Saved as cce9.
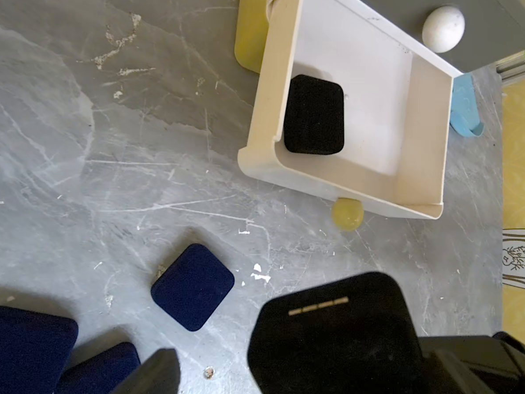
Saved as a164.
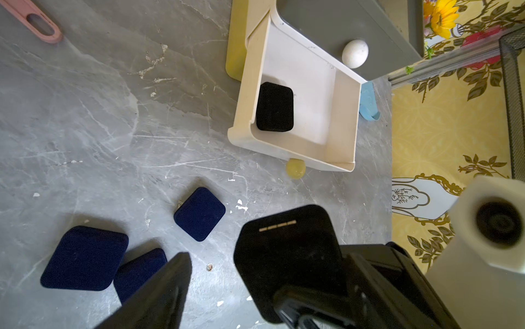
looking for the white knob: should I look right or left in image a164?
Right.
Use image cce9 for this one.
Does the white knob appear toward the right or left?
Right.
